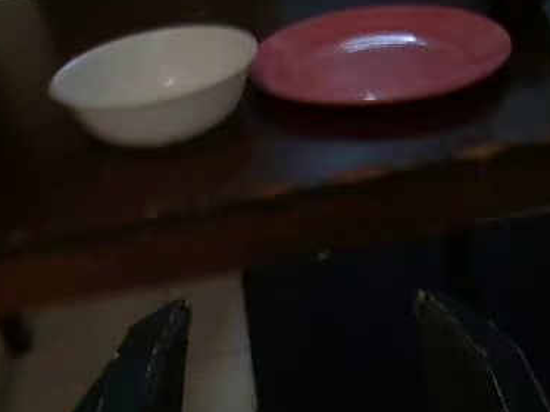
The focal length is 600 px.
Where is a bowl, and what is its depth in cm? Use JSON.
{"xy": [156, 83], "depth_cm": 46.1}
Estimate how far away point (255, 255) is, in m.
0.365
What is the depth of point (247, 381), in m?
1.033
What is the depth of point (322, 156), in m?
0.366
